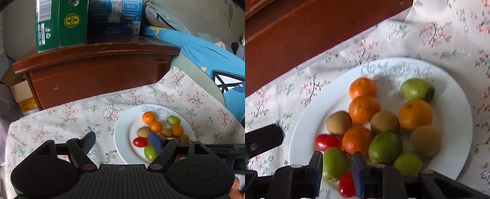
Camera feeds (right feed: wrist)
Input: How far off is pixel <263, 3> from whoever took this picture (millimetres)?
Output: 259 millimetres
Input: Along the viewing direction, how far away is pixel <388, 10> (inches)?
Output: 13 inches
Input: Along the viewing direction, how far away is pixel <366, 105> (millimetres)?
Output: 225 millimetres
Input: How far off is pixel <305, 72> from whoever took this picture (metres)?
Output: 0.35 metres
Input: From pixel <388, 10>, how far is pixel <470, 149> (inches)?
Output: 10 inches
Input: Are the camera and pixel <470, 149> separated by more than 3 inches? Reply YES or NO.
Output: YES
